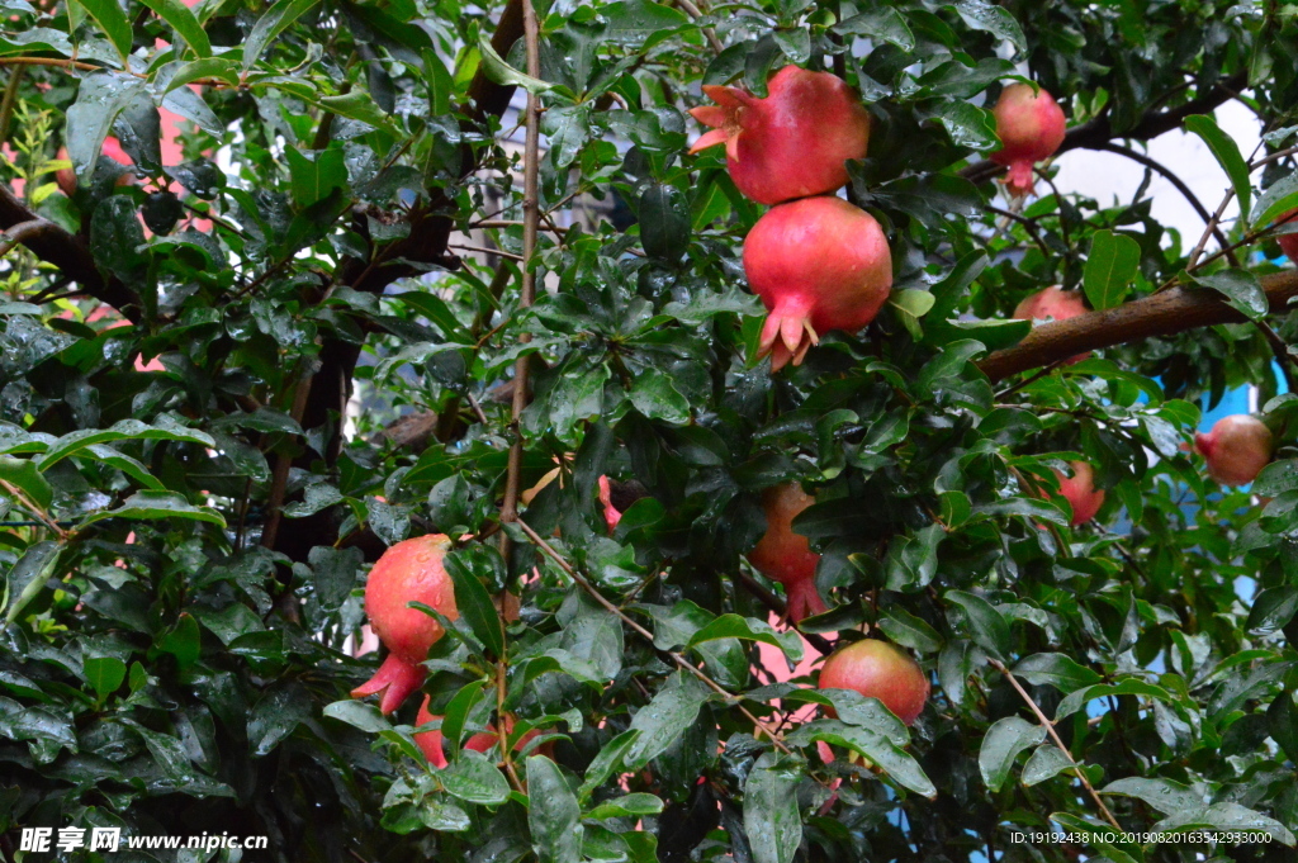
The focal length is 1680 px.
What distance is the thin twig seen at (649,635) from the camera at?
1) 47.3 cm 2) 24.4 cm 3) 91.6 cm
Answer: 3
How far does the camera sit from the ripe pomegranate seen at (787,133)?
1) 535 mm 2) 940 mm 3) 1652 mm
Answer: 2
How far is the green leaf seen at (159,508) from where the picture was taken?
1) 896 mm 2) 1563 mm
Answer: 1
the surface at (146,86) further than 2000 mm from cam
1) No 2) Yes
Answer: 1
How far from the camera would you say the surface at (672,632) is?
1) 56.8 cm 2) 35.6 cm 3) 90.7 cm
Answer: 3
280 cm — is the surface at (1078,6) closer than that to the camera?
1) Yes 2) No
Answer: 1
